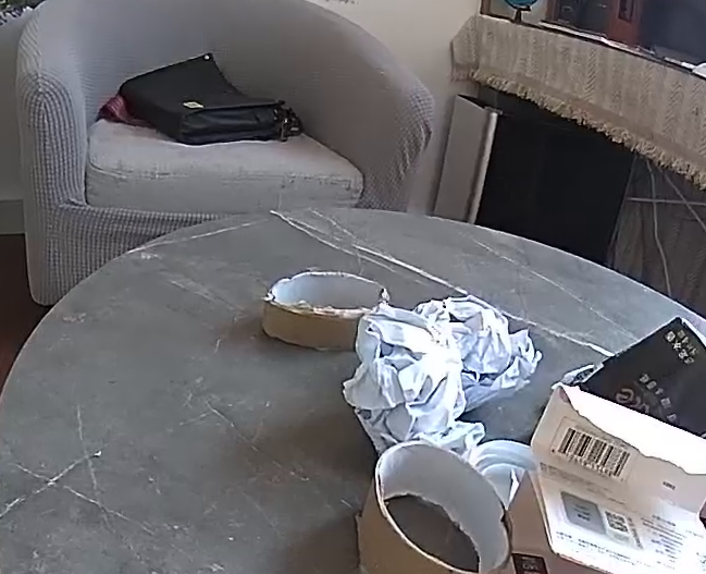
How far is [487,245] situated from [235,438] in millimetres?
296

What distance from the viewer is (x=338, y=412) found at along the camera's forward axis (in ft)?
0.83

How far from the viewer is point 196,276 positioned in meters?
0.34

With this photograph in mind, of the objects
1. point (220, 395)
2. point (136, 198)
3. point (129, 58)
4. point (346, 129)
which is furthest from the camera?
point (129, 58)

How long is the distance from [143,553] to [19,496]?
4.5 centimetres

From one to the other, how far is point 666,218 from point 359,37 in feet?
3.06

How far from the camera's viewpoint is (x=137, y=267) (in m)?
0.34

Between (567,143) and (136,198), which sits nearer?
(136,198)

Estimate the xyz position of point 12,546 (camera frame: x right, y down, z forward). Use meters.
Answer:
(-0.095, 0.072, 0.160)

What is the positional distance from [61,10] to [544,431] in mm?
1281

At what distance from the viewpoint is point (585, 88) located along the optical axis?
1326 mm

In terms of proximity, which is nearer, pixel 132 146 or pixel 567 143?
pixel 132 146

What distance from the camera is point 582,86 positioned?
1.34 meters

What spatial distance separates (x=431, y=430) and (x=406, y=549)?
6.0cm

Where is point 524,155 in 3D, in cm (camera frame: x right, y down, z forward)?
(44.0, -33.8, 162.9)

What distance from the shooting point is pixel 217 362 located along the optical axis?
0.27 m

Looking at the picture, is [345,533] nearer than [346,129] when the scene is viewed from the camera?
Yes

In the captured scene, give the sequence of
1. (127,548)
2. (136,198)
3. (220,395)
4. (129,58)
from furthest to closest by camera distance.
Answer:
(129,58), (136,198), (220,395), (127,548)

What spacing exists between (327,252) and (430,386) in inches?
7.35

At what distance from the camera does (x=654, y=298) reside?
47.1 cm

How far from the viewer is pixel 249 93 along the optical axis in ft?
4.75

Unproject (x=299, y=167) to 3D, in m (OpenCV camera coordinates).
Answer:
(-0.085, -0.209, 1.162)

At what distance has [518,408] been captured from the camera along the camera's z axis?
0.29 m
